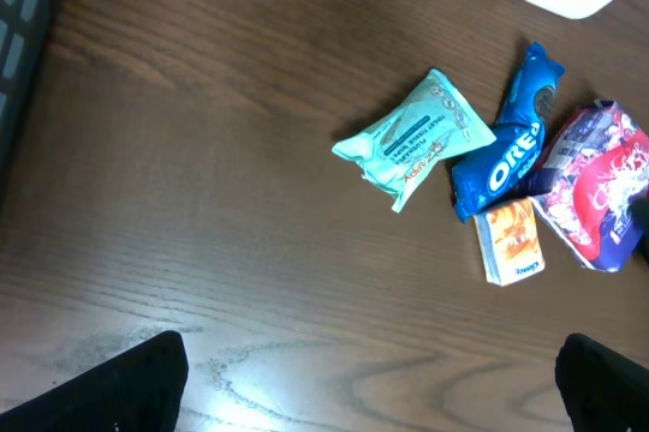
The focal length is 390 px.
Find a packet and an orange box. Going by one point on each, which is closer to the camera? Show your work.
Packet: at (434, 127), depth ≈ 31.9 cm
Orange box: at (512, 253), depth ≈ 36.3 cm
Depths: 31.9 < 36.3
Closer: packet
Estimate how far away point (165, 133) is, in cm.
29.9
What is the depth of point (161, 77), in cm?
29.7
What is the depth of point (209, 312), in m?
0.315
